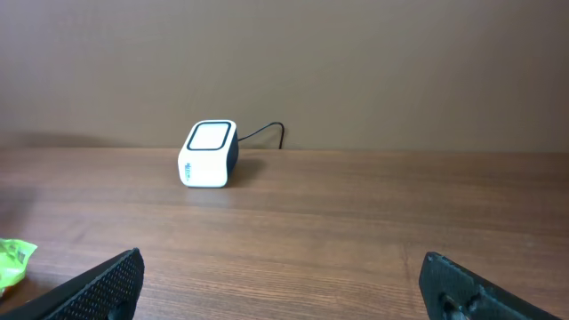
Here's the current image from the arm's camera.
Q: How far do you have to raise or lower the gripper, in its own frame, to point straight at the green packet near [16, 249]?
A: 15.2 cm down
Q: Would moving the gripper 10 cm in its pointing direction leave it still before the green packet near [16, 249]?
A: yes
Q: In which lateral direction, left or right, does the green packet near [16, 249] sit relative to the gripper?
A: left
